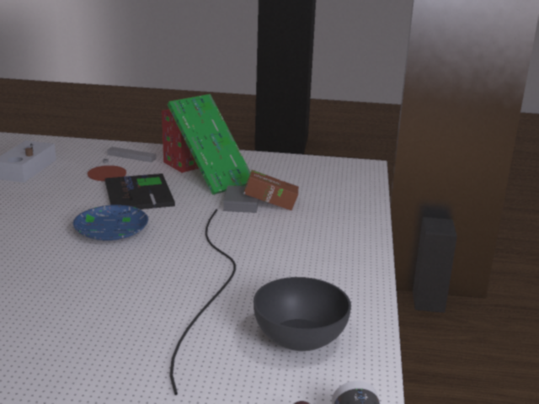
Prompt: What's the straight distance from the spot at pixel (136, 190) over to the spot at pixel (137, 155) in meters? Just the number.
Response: 0.22

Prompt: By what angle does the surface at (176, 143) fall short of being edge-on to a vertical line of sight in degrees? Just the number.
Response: 0

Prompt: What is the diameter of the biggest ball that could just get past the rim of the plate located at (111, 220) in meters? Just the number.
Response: 0.14

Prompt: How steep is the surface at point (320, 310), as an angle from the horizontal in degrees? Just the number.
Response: 50

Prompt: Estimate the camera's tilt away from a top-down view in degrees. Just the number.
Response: 66

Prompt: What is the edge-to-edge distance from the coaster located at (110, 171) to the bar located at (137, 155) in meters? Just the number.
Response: 0.06

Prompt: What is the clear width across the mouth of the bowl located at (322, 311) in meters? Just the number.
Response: 0.14

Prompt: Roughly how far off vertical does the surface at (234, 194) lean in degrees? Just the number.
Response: 90

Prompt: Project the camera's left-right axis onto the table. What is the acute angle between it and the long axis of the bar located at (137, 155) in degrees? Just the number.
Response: 19

